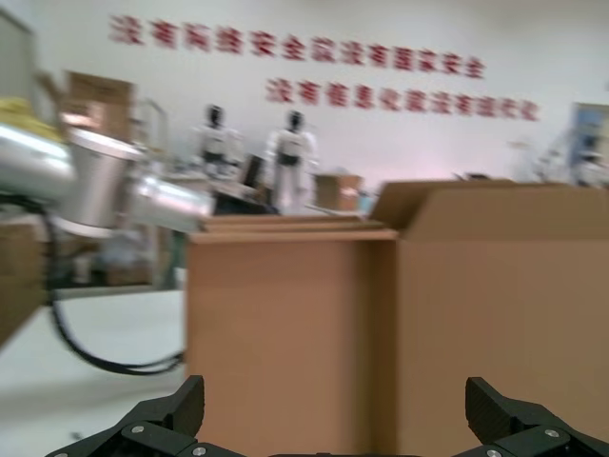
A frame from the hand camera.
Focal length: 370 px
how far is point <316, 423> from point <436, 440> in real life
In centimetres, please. 12 cm.
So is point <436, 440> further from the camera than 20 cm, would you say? Yes.
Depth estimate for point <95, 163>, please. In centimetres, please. 43 cm.
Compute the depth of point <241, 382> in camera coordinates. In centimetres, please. 35 cm.
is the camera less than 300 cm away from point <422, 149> No.
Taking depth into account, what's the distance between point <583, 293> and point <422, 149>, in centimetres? 499 cm.
